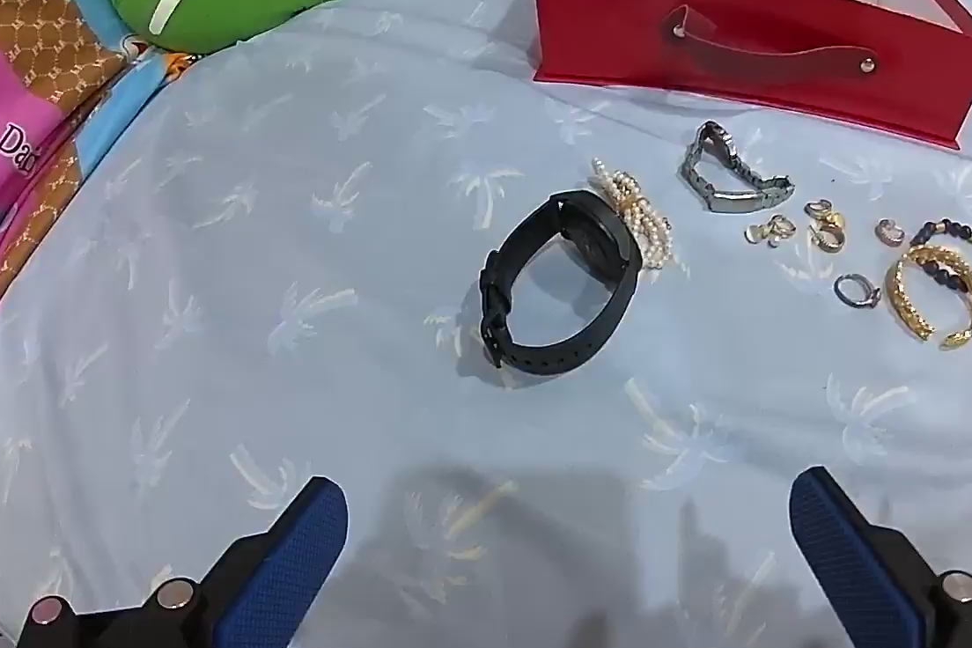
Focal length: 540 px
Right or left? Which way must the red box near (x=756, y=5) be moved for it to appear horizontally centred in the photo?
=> left
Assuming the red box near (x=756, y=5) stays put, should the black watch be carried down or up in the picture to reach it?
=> up
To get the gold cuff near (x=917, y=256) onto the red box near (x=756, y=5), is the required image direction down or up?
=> up
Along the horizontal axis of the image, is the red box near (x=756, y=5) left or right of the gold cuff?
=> left
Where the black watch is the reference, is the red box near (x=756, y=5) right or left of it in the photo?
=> right
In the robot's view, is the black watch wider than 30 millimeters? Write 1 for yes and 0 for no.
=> 1
